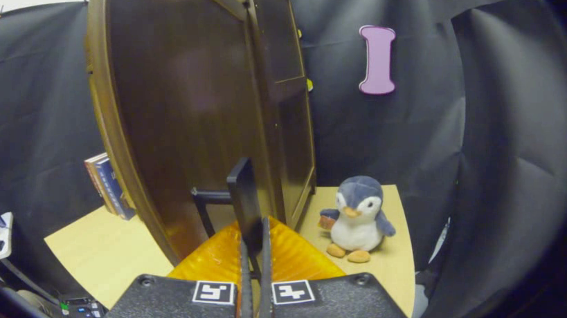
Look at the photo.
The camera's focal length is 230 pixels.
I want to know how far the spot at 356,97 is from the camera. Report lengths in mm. 784 mm.
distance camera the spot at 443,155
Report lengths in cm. 73.9 cm.
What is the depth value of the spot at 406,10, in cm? 58.1 cm.
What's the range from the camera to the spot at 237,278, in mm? 82 mm.
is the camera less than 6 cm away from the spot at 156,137 No.
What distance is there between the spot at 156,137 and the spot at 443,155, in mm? 968 mm.
